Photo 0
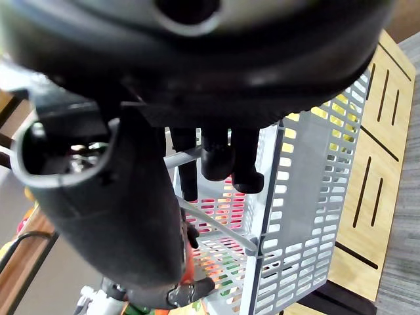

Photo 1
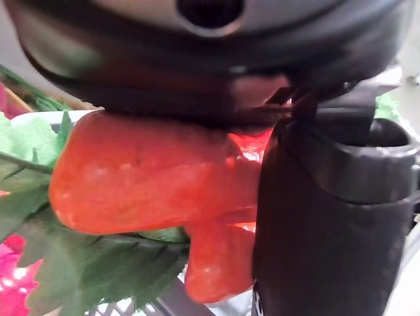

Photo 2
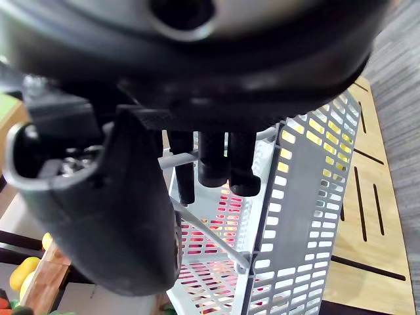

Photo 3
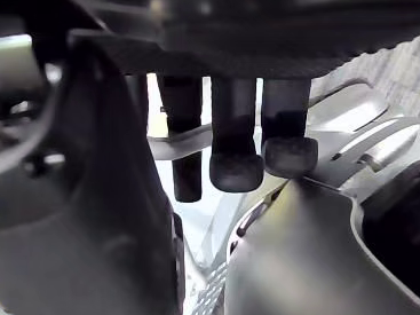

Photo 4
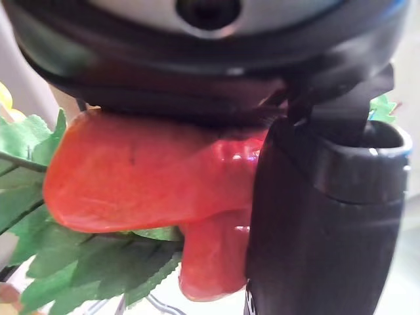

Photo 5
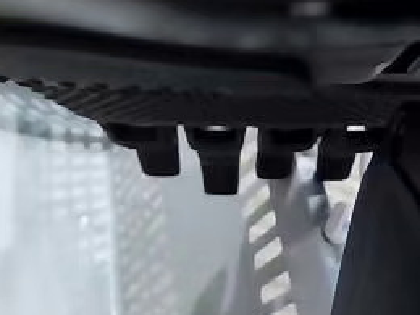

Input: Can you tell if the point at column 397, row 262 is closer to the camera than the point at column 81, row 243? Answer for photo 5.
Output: yes
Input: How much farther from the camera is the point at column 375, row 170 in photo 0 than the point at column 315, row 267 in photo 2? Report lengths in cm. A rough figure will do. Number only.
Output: 51
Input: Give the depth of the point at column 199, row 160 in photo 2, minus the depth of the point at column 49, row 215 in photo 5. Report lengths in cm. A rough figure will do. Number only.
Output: -21
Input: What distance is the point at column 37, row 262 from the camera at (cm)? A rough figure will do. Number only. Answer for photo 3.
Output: 7
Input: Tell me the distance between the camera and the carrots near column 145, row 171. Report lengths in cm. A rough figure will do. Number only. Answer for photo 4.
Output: 6
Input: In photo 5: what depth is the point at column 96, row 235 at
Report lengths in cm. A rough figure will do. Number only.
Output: 33
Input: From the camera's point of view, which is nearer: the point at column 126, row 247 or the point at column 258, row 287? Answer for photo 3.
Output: point at column 126, row 247
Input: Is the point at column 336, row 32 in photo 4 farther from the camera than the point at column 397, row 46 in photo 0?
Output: no
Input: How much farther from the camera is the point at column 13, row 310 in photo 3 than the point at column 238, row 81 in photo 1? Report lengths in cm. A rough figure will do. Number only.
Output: 3
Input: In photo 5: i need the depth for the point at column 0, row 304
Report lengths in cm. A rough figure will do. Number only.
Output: 29
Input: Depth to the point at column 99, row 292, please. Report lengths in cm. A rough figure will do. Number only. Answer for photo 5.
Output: 31
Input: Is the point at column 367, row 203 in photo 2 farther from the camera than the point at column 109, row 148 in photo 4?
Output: yes
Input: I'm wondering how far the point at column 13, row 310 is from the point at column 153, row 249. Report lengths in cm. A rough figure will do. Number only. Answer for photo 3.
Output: 3
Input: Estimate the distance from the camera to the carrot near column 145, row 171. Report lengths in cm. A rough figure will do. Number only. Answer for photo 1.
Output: 6
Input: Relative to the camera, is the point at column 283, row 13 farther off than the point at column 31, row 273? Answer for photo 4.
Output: no
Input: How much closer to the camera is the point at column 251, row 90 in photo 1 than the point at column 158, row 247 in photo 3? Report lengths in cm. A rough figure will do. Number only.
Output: 3
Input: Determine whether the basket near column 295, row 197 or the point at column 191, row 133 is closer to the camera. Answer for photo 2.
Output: point at column 191, row 133
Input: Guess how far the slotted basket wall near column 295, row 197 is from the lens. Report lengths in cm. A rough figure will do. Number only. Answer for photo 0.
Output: 21
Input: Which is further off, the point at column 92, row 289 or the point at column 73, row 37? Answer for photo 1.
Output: point at column 92, row 289
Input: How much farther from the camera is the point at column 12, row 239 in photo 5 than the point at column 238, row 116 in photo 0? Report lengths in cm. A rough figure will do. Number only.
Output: 24
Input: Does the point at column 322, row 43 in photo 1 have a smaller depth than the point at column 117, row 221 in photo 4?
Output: yes
